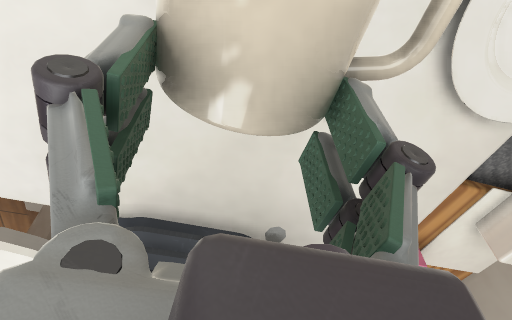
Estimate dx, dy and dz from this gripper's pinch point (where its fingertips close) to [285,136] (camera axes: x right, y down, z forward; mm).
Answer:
(48, -15, 309)

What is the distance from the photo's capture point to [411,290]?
0.104ft

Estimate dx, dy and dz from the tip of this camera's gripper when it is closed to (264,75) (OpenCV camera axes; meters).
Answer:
(0.009, -0.009, -0.032)

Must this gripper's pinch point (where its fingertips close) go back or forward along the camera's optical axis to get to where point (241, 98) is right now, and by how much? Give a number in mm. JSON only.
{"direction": "back", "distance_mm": 26}

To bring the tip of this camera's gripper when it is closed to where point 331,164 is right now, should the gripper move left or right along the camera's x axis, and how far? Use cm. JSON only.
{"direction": "right", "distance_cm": 3.9}

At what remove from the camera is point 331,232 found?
0.417 feet

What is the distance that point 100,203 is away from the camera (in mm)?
60

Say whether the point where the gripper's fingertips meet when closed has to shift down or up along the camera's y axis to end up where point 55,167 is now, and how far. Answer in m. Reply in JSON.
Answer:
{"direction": "down", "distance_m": 0.019}

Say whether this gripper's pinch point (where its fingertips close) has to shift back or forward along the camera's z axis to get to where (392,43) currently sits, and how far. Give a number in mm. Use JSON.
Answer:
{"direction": "forward", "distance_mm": 224}

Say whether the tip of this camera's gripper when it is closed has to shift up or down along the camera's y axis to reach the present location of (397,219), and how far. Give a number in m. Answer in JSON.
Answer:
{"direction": "down", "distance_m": 0.032}

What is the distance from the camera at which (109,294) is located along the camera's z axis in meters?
0.043

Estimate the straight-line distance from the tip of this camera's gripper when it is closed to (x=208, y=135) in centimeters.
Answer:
31.1

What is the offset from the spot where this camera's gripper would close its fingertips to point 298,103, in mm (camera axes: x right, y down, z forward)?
(22, -2, -20)

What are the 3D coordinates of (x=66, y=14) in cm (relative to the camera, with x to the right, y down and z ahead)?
(-19.7, -15.1, 33.2)

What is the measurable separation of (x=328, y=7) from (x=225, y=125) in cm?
5.2

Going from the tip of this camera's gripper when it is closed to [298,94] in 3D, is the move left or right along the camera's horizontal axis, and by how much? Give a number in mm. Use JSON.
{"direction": "right", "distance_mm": 22}

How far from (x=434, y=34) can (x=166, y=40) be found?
0.354 ft

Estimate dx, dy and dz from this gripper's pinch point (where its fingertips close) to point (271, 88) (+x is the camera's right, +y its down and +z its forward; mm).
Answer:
(12, -6, -28)

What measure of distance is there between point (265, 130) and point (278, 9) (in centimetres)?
4.3

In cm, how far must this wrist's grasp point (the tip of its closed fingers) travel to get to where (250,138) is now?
31.0
